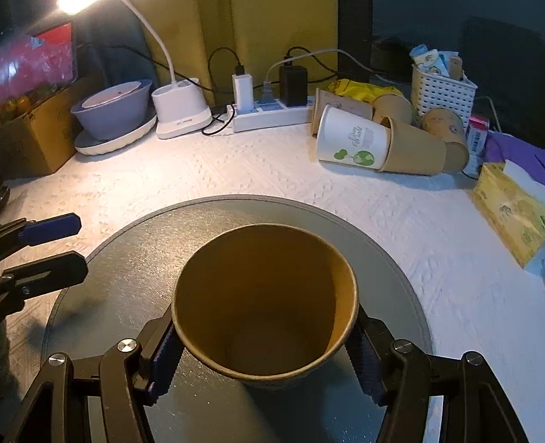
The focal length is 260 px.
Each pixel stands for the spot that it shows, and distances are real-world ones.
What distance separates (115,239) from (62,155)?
0.31m

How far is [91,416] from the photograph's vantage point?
11.0 centimetres

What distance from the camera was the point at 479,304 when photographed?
161mm

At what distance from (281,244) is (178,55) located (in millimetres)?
429

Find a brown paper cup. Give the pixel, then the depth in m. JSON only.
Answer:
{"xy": [264, 308], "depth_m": 0.148}

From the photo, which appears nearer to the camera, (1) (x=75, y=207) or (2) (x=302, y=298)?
(2) (x=302, y=298)

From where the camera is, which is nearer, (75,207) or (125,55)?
(75,207)

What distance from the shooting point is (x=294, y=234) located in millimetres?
119

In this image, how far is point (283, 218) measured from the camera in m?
0.25

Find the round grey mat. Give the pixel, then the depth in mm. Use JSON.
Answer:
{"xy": [141, 253], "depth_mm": 223}

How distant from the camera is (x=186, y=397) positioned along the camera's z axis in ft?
0.43

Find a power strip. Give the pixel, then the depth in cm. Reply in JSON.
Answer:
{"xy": [268, 115], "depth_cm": 39.8}

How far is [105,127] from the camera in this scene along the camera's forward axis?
1.206 feet

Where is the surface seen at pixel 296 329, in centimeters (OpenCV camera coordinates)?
(1.5, 6.6, 15.0)

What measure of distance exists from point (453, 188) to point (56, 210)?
0.54 m

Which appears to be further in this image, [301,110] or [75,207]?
[301,110]

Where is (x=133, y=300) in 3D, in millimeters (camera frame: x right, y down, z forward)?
(-113, 65, 186)

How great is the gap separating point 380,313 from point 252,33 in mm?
437

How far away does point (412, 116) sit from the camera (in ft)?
1.09

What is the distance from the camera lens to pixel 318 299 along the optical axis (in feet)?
0.41
